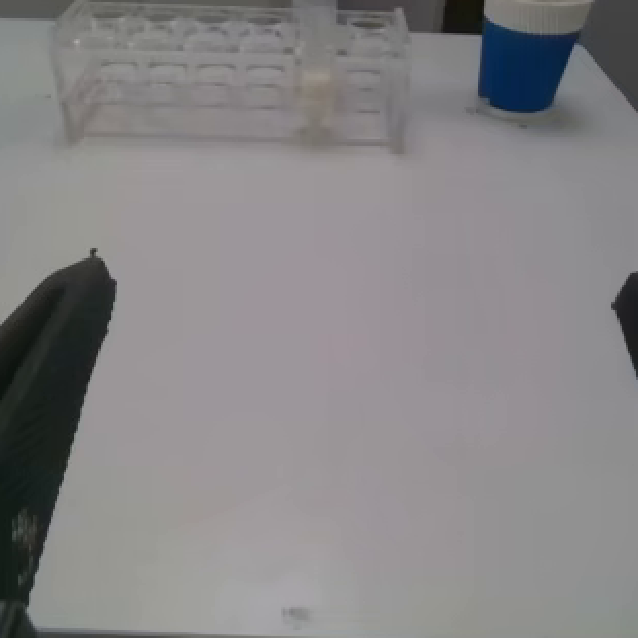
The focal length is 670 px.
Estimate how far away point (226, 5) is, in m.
1.137
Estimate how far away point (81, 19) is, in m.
0.463
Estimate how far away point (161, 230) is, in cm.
39.0
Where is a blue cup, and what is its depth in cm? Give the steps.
Pixel: (534, 19)
Edges: (482, 40), (574, 47)
Apparent size = √((574 − 482)² + (47 − 40)²) = 92 px
True size ≈ 6.5 cm
Distance = focal length × true size / apparent size = 670 × 6.5 / 92 = 47.3 cm
